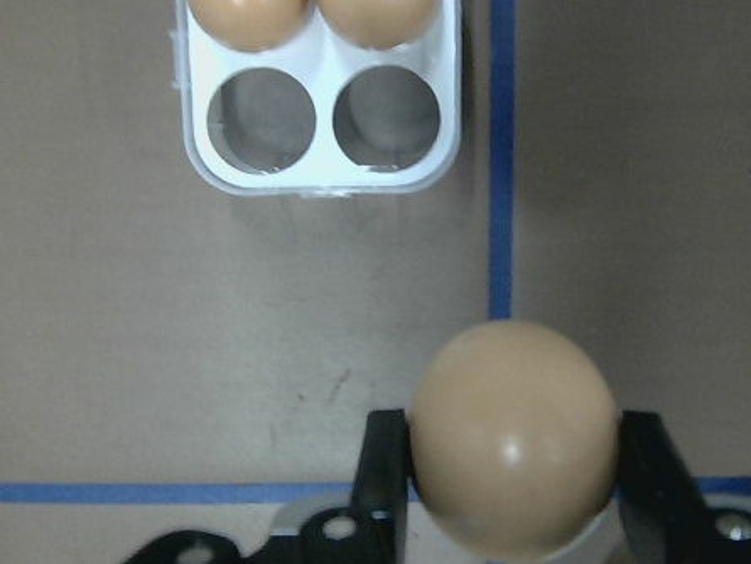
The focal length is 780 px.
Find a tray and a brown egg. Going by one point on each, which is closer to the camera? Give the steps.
Tray: at (321, 168), depth ≈ 29.3 cm
Brown egg: at (513, 436), depth ≈ 13.4 cm
Comparison: 13.4 < 29.3
Closer to the camera: brown egg
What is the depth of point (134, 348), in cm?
34.3
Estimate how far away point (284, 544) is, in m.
0.107
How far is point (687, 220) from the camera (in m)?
0.329
